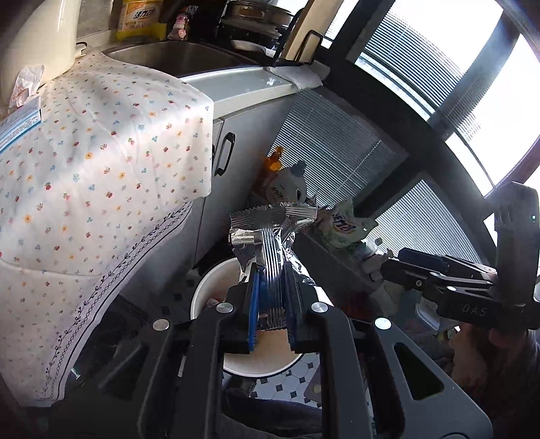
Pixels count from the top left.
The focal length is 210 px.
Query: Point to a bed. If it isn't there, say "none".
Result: none
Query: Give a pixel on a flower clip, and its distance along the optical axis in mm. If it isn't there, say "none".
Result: none
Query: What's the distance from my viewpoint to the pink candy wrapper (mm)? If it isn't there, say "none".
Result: none
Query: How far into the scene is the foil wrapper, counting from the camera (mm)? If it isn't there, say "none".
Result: Approximately 123 mm.
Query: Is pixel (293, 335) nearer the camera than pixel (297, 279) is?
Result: yes
